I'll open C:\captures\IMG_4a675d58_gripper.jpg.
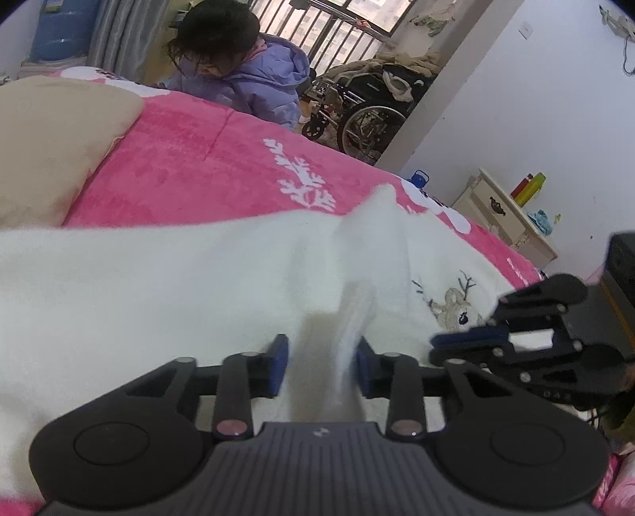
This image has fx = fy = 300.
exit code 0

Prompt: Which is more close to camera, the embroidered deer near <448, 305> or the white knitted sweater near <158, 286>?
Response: The white knitted sweater

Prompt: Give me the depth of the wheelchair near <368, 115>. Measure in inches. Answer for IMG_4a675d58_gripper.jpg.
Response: ~66 inches

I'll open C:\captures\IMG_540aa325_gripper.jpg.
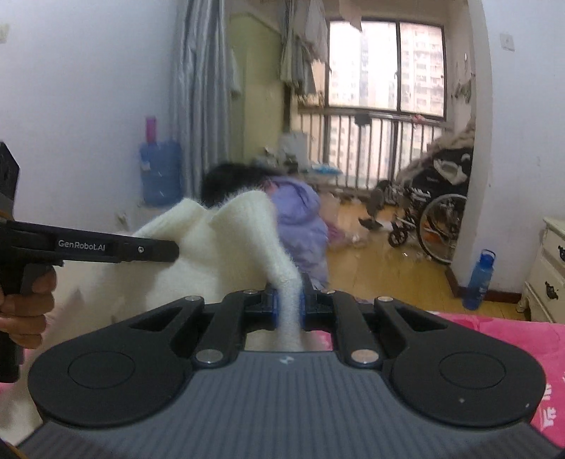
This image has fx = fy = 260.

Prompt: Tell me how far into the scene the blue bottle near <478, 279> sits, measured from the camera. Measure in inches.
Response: ~40 inches

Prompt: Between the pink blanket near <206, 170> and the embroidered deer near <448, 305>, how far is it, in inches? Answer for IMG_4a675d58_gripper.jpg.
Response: ~11 inches

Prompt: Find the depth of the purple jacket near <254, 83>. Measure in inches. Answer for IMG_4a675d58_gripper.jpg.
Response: ~27 inches

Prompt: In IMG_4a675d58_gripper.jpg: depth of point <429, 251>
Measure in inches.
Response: ~14 inches

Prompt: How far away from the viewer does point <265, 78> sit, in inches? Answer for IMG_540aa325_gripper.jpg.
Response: ~78 inches

